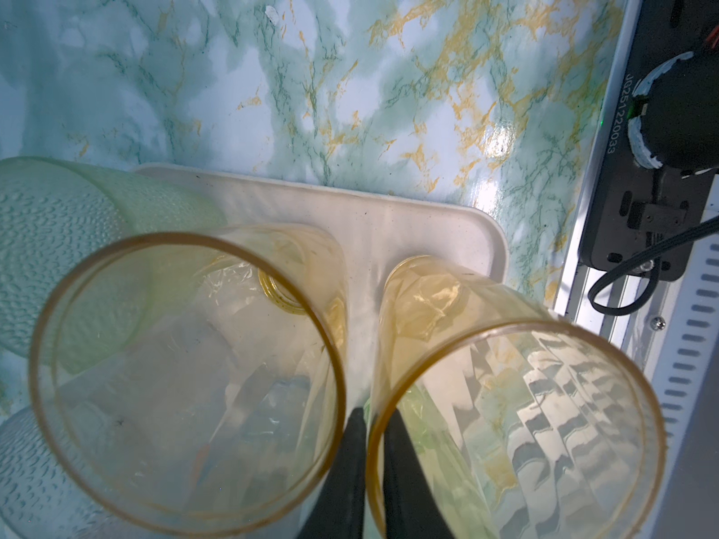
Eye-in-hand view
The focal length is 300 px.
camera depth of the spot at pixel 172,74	19.7 centimeters
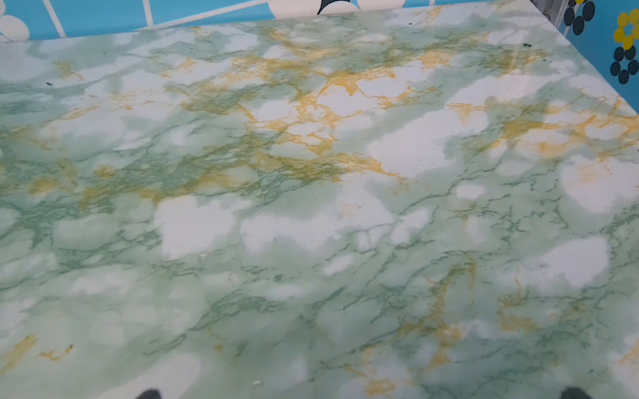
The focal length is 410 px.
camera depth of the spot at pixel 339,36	35.5 centimeters
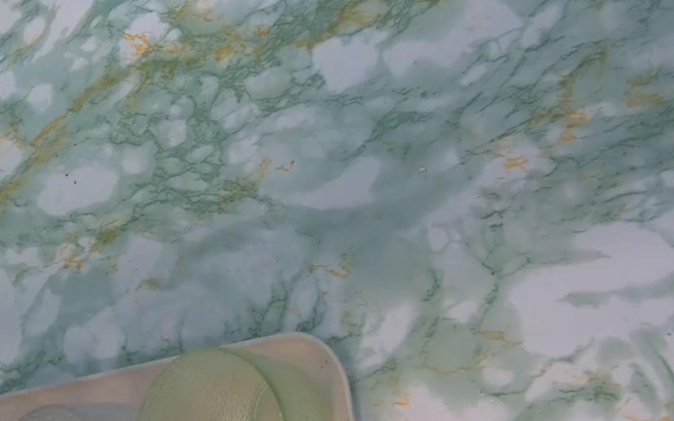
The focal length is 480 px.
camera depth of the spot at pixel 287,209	32.6 centimeters
